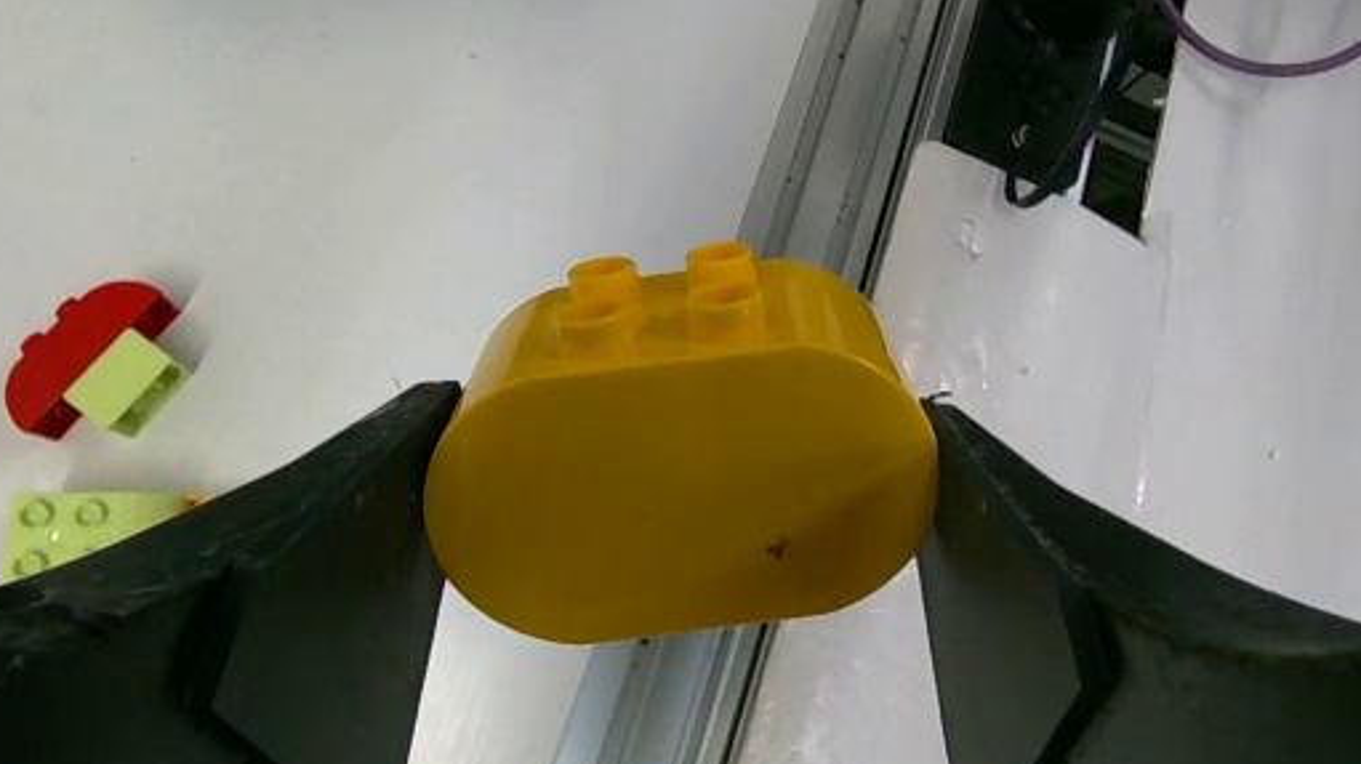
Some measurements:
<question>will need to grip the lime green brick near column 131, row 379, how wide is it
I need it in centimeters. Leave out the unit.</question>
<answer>3.1</answer>
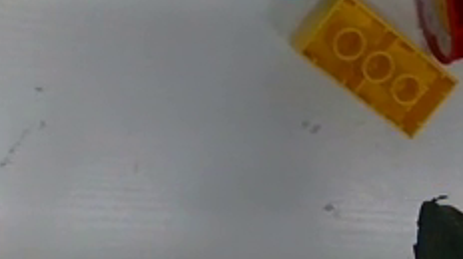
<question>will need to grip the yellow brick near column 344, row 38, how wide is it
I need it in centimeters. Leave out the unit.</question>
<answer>3.1</answer>
